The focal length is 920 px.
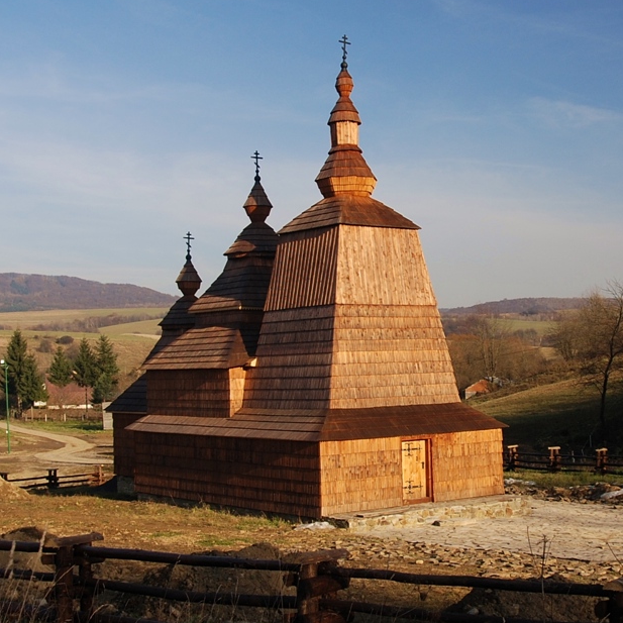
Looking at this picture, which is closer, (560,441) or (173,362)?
(173,362)

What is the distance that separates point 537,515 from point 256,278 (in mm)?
10315

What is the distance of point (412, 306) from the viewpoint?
80.5ft

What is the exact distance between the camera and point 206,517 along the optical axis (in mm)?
23032

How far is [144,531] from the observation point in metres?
19.0

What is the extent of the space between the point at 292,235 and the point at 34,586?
56.0 feet

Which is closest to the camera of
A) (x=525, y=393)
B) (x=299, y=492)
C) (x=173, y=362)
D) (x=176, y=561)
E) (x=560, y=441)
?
(x=176, y=561)

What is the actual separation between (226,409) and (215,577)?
44.4 feet

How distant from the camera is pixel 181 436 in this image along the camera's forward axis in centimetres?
2646

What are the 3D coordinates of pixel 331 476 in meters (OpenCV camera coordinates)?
(0.45, 3.82, 21.56)

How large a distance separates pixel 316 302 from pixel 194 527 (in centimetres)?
655

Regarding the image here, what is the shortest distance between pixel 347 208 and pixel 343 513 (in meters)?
7.80

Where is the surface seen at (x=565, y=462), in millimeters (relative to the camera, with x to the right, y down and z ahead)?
(9328, 5550, 34642)

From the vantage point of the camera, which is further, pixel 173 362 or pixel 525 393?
pixel 525 393

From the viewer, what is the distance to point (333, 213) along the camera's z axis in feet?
79.0

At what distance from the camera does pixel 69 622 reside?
697 cm

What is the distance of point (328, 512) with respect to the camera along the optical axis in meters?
21.5

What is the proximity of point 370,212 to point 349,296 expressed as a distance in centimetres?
256

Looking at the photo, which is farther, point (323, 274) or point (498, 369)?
point (498, 369)

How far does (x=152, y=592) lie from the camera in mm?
7054

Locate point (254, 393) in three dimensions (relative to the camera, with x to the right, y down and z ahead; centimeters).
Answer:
(-155, 222, 2505)

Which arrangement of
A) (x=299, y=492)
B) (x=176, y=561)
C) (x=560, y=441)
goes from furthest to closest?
(x=560, y=441)
(x=299, y=492)
(x=176, y=561)

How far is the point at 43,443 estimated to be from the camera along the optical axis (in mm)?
59622
